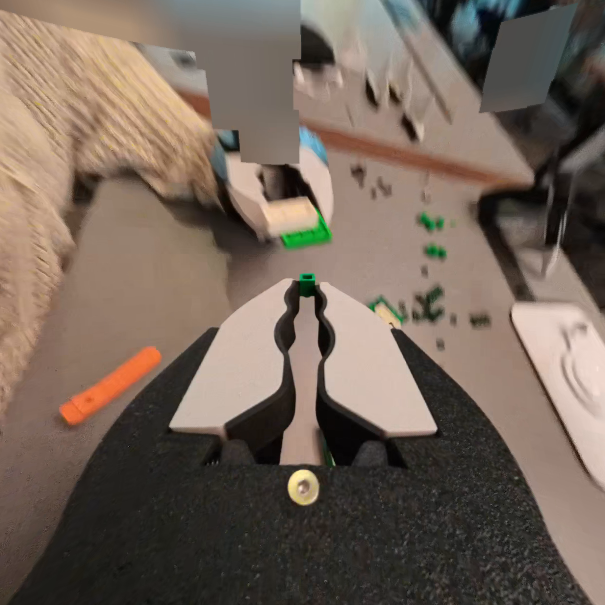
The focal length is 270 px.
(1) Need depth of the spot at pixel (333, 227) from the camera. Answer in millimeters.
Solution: 369 mm or so.
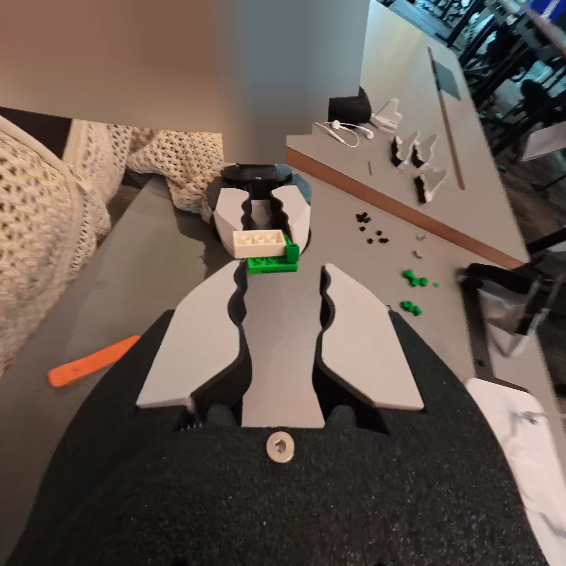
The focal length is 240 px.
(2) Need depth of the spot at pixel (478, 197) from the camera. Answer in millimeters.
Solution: 580 mm or so.
